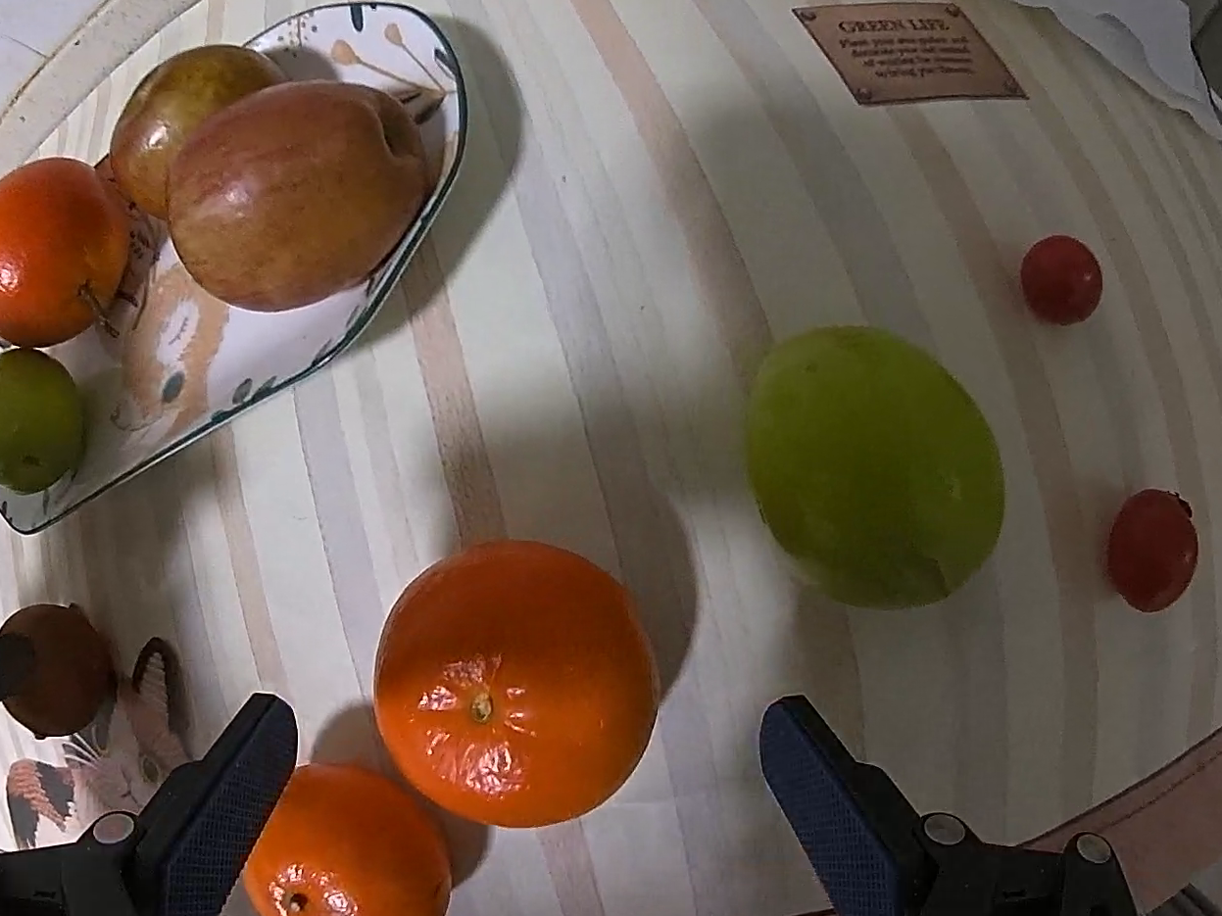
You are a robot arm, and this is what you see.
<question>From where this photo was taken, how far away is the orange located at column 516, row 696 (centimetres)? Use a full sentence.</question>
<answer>Along the camera's viewing axis, the orange located at column 516, row 696 is 10.9cm out.</answer>
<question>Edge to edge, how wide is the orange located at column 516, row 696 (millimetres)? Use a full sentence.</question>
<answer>Width-wise, the orange located at column 516, row 696 comes in at 58mm.</answer>
